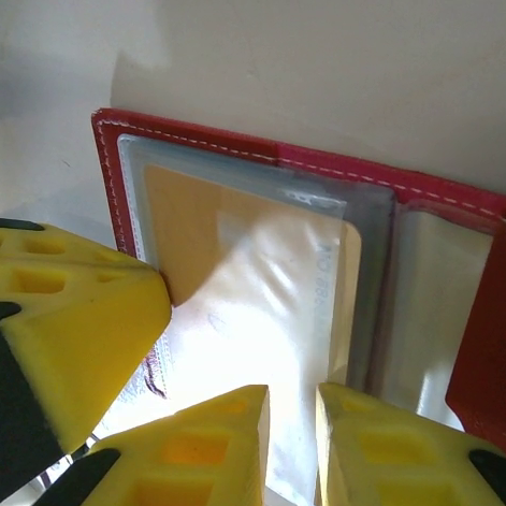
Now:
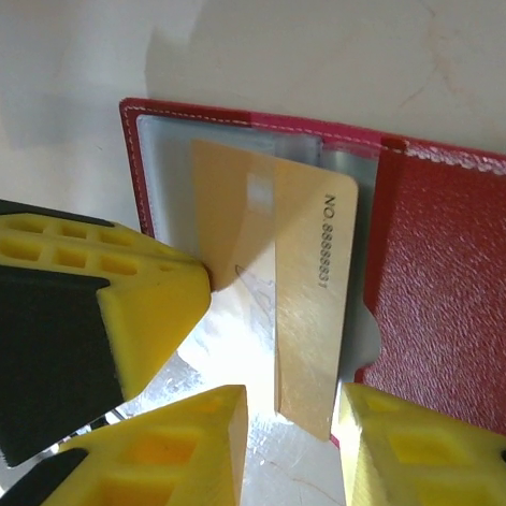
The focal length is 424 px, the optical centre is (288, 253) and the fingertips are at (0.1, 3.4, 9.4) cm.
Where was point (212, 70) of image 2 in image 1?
[239, 76]
